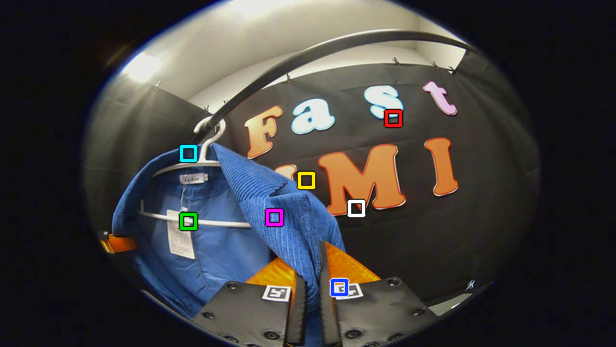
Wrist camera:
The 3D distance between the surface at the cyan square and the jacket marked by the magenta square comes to 205 millimetres.
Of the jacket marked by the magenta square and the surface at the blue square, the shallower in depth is the surface at the blue square.
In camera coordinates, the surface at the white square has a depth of 649 millimetres.
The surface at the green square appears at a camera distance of 153 millimetres.
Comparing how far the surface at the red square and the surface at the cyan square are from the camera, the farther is the surface at the red square.
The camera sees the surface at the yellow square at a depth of 715 millimetres.
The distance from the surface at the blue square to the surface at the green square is 200 millimetres.
